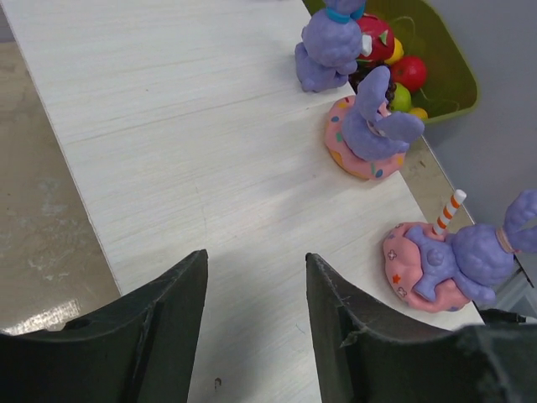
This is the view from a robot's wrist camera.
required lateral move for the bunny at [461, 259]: right
